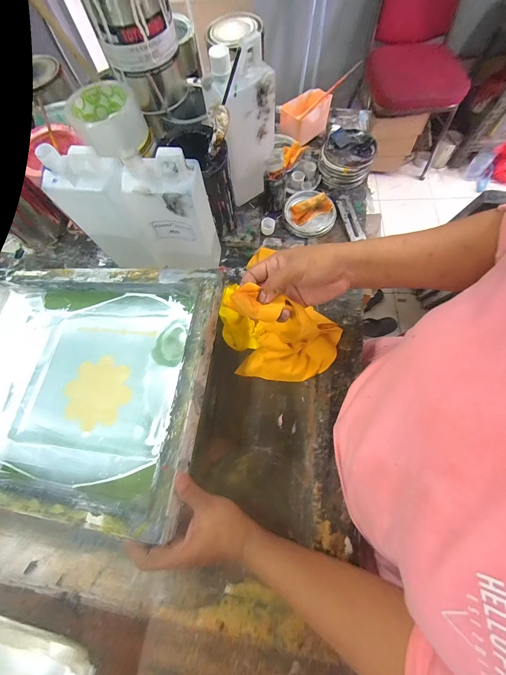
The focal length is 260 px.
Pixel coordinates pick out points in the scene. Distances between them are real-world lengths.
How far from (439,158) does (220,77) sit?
6.143ft

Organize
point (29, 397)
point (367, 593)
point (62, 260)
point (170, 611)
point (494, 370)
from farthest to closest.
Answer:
point (62, 260) > point (29, 397) > point (170, 611) > point (367, 593) > point (494, 370)

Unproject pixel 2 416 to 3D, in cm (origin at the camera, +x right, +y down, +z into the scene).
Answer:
(-40.1, 12.6, 42.4)

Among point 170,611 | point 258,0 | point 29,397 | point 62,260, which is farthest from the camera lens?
point 258,0

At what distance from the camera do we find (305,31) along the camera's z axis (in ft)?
4.340

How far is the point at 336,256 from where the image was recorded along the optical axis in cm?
30.9

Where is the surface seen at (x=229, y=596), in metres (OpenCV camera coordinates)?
(-0.032, 0.347, 0.355)

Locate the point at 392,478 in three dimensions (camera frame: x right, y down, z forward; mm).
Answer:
(132, 134, 251)

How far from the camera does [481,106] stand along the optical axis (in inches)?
62.54

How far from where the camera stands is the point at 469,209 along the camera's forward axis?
31.46 inches

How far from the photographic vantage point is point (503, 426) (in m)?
0.170

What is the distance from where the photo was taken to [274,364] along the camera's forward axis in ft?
1.391

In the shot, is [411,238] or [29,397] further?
[29,397]

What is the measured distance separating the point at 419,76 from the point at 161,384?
5.389 ft

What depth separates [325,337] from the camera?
437mm

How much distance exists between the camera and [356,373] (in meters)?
0.435

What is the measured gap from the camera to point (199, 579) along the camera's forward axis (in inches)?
14.38

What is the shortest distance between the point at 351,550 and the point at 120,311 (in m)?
0.498

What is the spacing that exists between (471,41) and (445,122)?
33.2 cm

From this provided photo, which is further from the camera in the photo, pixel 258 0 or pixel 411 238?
pixel 258 0

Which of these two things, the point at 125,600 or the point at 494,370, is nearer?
the point at 494,370

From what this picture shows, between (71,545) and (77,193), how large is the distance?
49.3 centimetres

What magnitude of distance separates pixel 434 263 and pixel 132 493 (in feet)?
1.555
